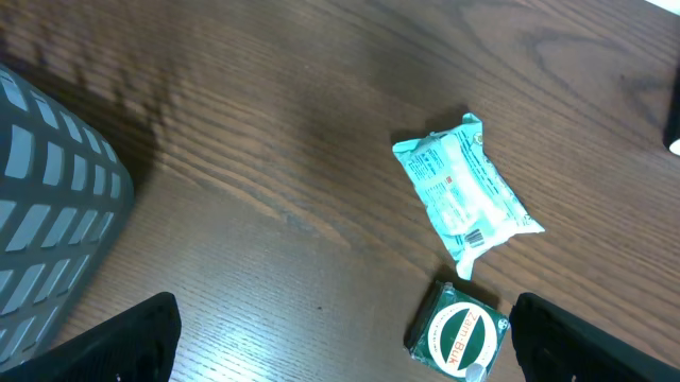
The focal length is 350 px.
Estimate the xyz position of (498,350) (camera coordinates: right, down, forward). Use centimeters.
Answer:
(12.3, 12.6, 27.0)

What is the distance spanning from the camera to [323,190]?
0.981 feet

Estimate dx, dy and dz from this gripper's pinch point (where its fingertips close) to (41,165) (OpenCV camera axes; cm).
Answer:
(-13.9, -4.6, 6.3)

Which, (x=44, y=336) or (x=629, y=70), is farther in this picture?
(x=629, y=70)

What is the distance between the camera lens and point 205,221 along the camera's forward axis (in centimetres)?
28.6

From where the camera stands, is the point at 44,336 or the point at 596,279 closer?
the point at 44,336

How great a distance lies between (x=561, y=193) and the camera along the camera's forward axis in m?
0.320

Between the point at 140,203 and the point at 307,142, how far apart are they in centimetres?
14.7

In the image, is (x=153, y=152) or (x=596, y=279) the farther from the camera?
(x=596, y=279)

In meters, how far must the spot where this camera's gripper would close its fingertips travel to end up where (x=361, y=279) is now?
0.201

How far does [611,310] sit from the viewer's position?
30.8cm

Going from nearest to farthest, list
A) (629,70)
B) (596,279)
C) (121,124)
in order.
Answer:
1. (121,124)
2. (596,279)
3. (629,70)

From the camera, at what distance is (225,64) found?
12.08 inches

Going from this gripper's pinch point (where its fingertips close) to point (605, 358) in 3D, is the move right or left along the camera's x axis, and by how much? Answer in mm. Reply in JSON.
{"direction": "right", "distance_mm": 49}

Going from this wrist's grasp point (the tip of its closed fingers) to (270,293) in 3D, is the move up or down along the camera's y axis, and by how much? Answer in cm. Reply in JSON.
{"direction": "down", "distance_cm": 5.0}

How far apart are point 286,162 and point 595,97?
309mm

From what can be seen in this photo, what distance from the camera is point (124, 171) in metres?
0.262

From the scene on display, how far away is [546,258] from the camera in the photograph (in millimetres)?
310

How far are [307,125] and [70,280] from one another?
0.688ft

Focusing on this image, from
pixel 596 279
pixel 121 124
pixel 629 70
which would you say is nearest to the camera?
pixel 121 124

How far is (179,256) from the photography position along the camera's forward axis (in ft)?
0.917

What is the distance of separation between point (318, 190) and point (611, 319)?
0.288 meters

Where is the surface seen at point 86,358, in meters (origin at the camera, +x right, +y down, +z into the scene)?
(-0.047, 0.031, 0.063)

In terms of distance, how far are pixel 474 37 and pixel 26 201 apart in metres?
0.360

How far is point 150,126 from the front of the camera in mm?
292

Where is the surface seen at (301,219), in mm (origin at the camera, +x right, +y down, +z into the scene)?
(-35, 23, 294)

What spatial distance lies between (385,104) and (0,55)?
0.330m
